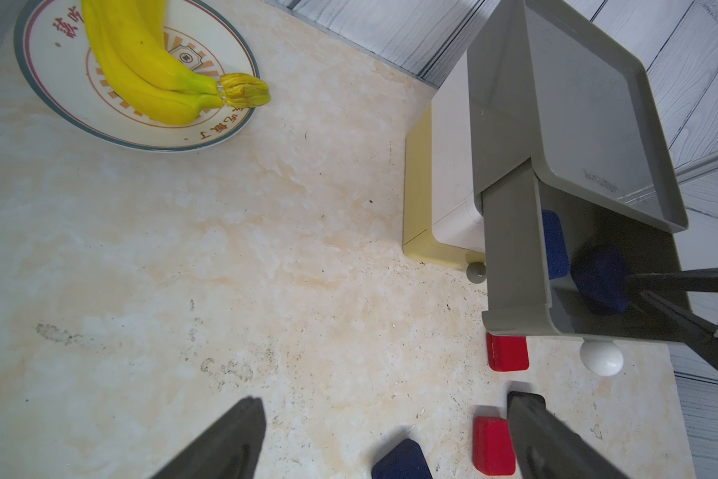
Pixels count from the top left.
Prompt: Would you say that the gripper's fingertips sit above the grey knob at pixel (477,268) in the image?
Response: no

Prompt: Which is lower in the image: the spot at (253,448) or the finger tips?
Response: the spot at (253,448)

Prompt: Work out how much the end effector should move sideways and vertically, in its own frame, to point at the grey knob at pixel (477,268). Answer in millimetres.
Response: 132 to the right and 90 down

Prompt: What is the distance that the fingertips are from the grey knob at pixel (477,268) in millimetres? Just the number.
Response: 297

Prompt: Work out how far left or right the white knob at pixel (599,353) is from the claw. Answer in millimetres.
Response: 177 to the right

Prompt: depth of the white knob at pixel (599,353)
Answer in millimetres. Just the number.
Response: 215

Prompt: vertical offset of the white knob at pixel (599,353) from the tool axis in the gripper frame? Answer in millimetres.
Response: 75 down

